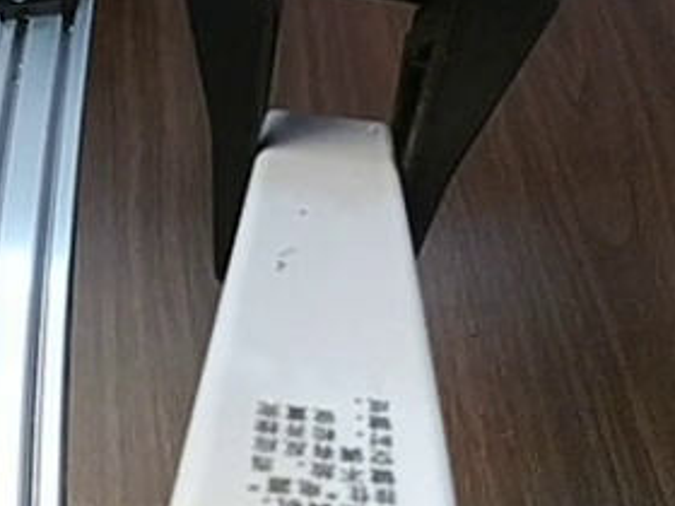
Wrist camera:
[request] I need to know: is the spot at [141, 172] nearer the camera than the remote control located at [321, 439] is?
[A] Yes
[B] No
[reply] [B]
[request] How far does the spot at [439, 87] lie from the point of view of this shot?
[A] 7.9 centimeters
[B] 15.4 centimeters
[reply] [B]
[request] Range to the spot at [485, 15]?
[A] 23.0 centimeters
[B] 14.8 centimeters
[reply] [B]
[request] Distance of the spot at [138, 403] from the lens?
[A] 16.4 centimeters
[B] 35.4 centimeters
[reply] [B]
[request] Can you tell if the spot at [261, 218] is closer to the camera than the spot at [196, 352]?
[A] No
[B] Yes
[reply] [B]
